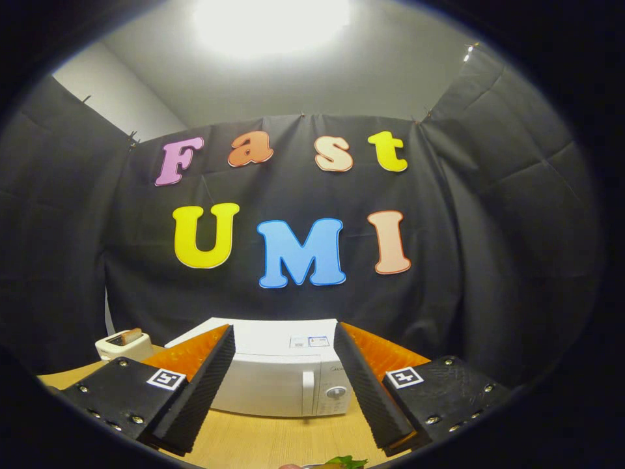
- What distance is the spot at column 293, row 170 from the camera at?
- roughly 91.2 centimeters
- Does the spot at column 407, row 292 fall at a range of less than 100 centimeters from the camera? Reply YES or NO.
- YES
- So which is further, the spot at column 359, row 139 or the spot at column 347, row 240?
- the spot at column 359, row 139
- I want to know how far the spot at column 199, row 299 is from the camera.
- roughly 72.2 centimeters
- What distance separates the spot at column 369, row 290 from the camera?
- roughly 79.8 centimeters
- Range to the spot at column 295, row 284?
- roughly 77.9 centimeters
